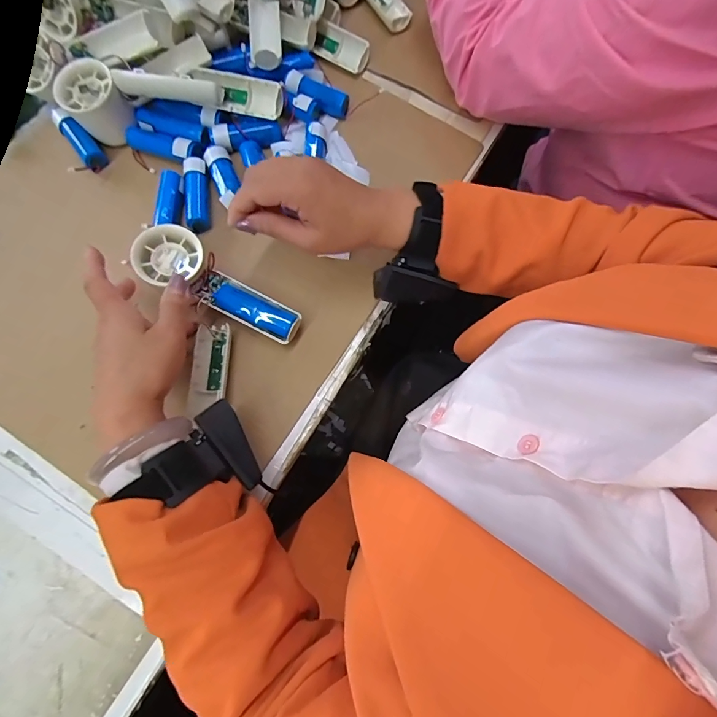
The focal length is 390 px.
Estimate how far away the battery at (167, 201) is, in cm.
39.2
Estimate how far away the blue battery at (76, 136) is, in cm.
40.8
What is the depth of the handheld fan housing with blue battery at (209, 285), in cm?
35.6
